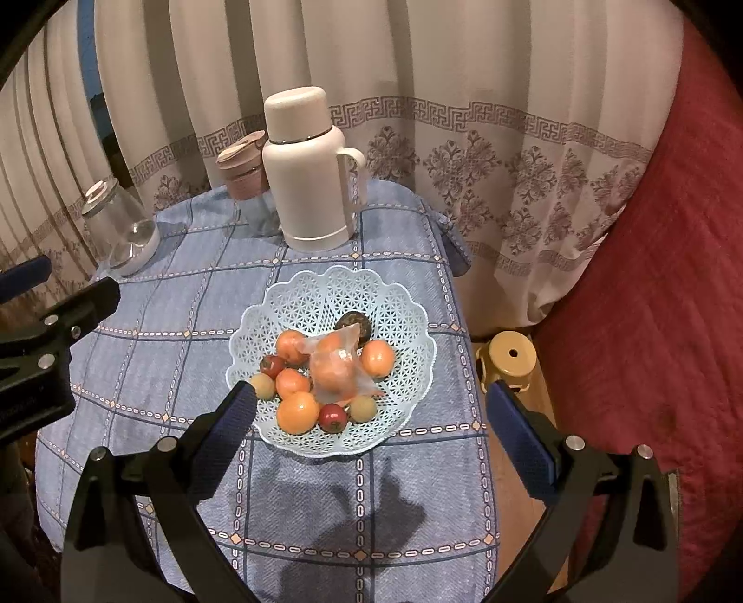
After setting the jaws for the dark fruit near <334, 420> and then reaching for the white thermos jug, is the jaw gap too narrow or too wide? too narrow
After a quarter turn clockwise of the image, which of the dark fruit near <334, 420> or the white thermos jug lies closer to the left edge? the dark fruit
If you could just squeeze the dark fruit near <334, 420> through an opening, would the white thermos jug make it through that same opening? no
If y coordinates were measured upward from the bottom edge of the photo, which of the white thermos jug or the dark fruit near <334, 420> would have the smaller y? the dark fruit
